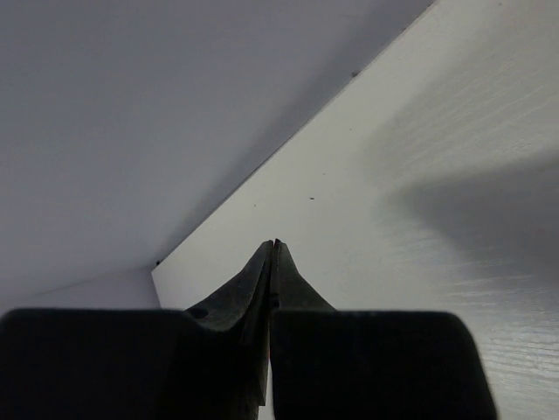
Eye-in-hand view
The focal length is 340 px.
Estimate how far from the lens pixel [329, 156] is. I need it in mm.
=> 186 millimeters
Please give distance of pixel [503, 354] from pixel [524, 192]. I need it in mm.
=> 62 millimeters
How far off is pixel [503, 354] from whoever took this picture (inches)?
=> 5.0 inches
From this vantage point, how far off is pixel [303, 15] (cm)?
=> 13.1 centimeters
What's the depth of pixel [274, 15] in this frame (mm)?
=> 127 millimeters
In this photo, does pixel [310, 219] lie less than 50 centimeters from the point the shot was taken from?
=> Yes
